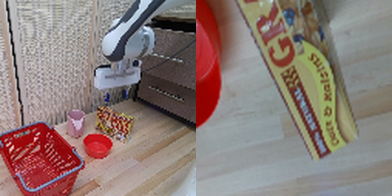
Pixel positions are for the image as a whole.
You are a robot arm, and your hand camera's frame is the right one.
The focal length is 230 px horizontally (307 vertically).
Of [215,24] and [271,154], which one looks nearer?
[215,24]

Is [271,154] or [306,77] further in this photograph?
[271,154]

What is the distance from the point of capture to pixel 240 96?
30.0 centimetres

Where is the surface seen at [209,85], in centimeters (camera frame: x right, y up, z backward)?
(-10.1, 1.2, -27.0)

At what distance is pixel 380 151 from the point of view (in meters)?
0.361

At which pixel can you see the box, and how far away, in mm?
(303, 57), 129 mm

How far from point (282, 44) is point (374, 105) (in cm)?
22.7

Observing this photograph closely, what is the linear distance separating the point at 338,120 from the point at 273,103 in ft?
0.539

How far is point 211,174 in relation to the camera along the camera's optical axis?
368 mm

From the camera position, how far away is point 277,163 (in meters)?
0.364

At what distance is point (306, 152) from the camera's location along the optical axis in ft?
1.168

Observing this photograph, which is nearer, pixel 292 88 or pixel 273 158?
pixel 292 88

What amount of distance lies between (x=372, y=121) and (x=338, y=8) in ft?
0.472

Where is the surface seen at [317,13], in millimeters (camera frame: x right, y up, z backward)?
(13, 35, -124)

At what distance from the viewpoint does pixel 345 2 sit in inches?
9.76

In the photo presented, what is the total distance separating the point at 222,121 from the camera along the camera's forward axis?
31.8cm

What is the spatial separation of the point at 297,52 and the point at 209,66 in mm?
180

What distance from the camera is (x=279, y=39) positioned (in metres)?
0.123
